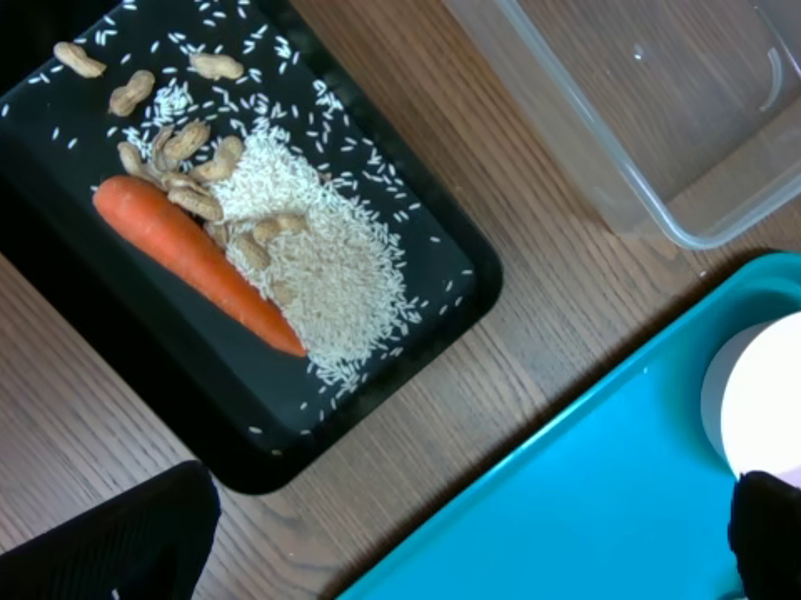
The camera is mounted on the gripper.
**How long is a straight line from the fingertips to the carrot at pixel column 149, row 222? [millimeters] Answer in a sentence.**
The carrot at pixel column 149, row 222 is located 260 mm from the end effector's fingertips.

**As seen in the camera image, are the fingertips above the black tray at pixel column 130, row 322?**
No.

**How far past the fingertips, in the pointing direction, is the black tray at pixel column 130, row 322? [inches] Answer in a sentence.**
The gripper's remaining advance to be level with the black tray at pixel column 130, row 322 is 7.7 in.

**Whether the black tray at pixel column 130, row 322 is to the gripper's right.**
No.

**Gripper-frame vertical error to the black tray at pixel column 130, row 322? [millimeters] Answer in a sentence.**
For the arm to point straight at the black tray at pixel column 130, row 322, its up/down shift in the gripper's own frame is 72 mm down.

